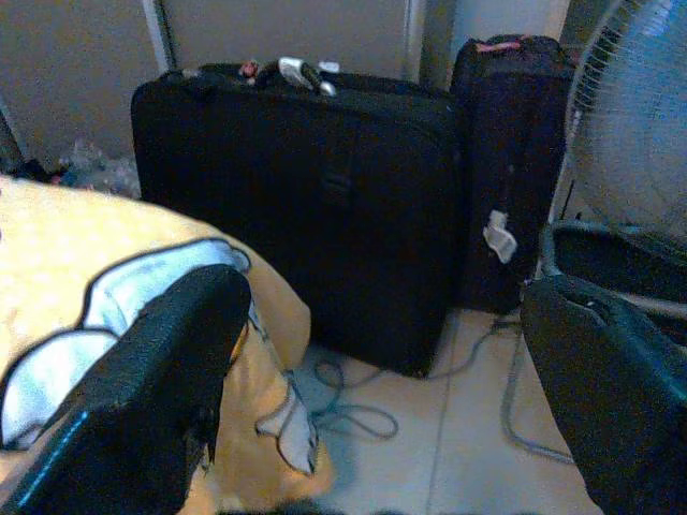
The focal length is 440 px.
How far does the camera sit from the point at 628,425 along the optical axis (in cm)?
6.7

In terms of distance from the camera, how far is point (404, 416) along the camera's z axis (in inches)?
34.97

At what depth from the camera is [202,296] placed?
0.082 metres

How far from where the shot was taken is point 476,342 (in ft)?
3.454

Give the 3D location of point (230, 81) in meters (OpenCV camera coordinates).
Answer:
(-0.216, -0.330, 0.799)

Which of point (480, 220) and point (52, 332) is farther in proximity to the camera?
point (480, 220)

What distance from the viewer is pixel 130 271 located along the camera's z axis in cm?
32.5

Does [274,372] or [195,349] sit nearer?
[195,349]

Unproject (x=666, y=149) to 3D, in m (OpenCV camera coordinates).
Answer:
(0.414, -0.143, 0.558)

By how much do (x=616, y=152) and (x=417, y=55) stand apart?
443 mm

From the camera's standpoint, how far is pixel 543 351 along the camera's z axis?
0.091 metres

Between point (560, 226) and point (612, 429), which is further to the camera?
point (560, 226)

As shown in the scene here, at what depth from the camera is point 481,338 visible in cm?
106.3

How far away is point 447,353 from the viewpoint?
1.023 meters

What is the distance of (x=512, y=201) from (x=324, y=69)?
464 mm

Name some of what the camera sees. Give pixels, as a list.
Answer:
- case (302, 194)

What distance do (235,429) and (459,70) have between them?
2.609 feet

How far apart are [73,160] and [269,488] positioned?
94.2 cm
